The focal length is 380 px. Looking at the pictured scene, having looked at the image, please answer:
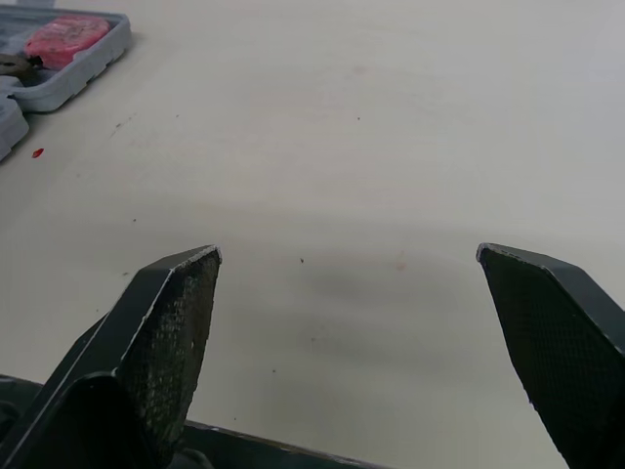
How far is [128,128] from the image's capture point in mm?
252

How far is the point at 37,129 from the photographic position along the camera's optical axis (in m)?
0.254

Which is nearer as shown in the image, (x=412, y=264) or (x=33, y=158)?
(x=412, y=264)

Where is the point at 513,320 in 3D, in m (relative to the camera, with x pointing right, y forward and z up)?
(0.045, 0.084, -0.019)

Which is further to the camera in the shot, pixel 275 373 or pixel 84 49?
pixel 84 49

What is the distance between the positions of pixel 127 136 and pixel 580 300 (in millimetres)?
258

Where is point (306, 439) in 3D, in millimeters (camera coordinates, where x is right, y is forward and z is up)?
(-2, 115, -62)

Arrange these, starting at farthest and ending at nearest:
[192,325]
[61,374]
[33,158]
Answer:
1. [33,158]
2. [192,325]
3. [61,374]

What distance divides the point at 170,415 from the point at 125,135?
22.7 centimetres

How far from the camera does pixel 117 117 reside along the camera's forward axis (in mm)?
260

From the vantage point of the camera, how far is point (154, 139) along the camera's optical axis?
0.243m

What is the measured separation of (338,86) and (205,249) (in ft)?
0.718

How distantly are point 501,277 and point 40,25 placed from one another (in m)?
0.423

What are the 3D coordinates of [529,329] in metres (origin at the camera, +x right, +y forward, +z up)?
(0.045, 0.077, -0.019)

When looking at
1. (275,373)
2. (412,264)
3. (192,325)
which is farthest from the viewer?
(412,264)

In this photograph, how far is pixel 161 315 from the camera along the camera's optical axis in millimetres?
65

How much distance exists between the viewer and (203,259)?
8.8 centimetres

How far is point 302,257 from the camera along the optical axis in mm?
171

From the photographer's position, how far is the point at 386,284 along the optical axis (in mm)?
155

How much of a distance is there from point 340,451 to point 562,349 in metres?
0.071

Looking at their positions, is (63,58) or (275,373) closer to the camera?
(275,373)

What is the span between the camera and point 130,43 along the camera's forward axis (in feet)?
1.103

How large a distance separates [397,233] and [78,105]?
247 mm
